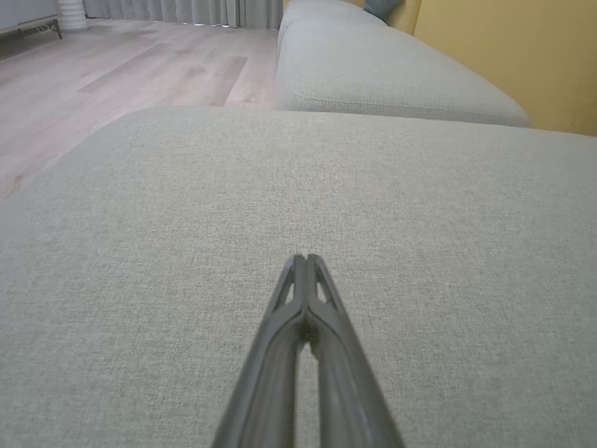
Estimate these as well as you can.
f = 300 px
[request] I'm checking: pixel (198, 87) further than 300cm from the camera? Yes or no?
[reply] no
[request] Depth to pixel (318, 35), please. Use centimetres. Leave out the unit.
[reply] 100.1
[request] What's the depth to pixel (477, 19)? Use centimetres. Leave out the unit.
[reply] 92.2
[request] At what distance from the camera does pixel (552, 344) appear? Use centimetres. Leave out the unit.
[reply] 17.2
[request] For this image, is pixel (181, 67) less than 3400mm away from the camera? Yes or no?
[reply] yes
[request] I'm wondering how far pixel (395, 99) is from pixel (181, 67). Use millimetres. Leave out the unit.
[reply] 1727
